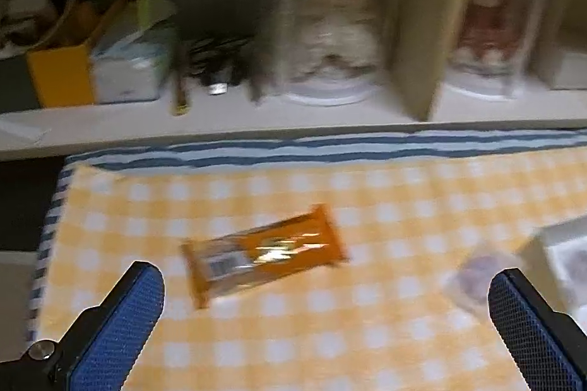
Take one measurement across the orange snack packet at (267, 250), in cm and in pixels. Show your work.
Actual size ≈ 13.3 cm
Edge pixels: (187, 276), (337, 229)
Apparent size = √((337 − 187)² + (276 − 229)²) = 157 px
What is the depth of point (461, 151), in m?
0.450
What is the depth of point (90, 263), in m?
0.283
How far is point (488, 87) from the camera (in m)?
0.561
